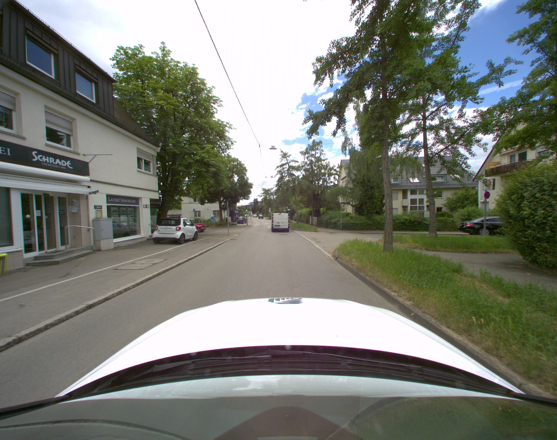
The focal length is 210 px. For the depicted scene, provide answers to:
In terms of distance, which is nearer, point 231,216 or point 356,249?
point 356,249

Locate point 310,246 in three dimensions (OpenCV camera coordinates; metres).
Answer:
(1.43, 1.44, 10.77)

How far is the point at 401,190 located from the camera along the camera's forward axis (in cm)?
3491

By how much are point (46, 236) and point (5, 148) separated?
349cm

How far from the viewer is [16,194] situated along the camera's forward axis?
21.9 feet

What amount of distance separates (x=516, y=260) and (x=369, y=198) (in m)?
13.8

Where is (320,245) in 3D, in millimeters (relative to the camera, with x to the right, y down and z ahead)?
(2039, 1408, 11050)

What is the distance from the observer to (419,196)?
114 ft

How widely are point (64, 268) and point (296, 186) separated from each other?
2425cm

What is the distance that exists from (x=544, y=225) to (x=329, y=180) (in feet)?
100

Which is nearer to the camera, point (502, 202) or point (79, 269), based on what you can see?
point (502, 202)

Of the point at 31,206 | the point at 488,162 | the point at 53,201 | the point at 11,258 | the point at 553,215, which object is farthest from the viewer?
the point at 488,162

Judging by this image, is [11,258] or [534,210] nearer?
[534,210]

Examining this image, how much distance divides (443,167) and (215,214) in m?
39.7

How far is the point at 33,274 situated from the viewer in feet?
19.5

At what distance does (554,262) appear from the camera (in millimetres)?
4848

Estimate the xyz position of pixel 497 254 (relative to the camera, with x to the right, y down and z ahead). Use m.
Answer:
(8.54, 1.38, 8.27)

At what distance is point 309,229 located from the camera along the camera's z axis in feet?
72.4

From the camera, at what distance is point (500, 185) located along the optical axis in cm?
631

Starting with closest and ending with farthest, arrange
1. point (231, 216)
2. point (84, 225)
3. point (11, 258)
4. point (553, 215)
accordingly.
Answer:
point (553, 215) < point (11, 258) < point (84, 225) < point (231, 216)

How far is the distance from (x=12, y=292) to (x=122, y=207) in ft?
37.2

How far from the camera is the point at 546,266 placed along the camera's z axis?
5244mm

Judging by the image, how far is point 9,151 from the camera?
6518 mm
